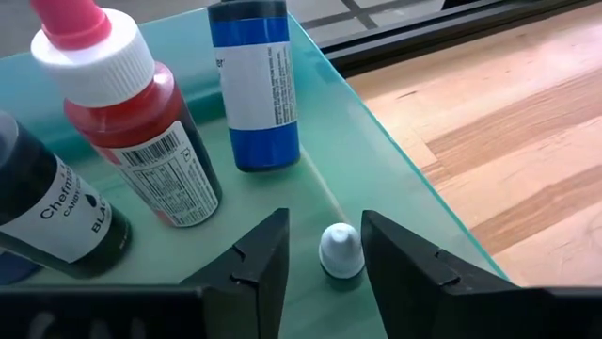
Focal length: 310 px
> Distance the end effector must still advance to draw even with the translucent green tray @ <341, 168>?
roughly 2.6 in
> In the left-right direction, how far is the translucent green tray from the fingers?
0.4 in to the right
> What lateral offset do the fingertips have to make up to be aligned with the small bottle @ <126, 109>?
2.5 in to the left
